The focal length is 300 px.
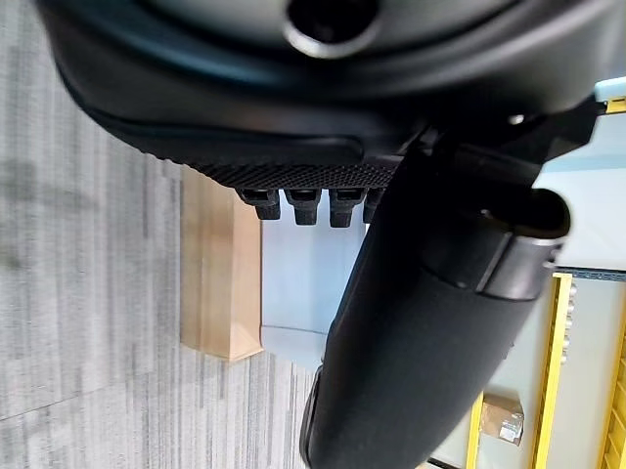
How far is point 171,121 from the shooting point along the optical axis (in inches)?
2.38

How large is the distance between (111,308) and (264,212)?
678 millimetres

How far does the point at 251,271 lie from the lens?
0.747 metres

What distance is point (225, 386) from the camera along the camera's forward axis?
0.980 m

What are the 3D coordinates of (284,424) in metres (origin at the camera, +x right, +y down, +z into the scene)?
(-0.189, 0.760, 1.291)

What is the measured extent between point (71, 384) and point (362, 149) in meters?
0.828

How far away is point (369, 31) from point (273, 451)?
4.924 feet

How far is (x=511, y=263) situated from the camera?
2.19 inches

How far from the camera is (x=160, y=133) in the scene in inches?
2.50

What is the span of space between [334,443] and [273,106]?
86 mm

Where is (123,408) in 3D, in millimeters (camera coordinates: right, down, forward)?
(-485, 382, 711)

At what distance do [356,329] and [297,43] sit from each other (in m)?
0.060

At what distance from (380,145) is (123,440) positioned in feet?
3.135

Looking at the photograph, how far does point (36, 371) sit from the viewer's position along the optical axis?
566 millimetres

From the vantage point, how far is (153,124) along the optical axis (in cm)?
6.1

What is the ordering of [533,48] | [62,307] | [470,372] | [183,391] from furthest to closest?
[183,391] → [62,307] → [470,372] → [533,48]

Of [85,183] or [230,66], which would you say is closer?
[230,66]

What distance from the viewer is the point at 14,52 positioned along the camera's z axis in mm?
492

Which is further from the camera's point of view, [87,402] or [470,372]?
[87,402]

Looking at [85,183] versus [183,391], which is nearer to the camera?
[85,183]

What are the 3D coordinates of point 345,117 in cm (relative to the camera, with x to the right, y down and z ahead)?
(0.3, -2.5, 5.7)

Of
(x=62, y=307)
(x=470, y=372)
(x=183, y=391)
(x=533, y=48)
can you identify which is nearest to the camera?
(x=533, y=48)

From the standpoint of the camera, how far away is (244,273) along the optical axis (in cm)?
73.3
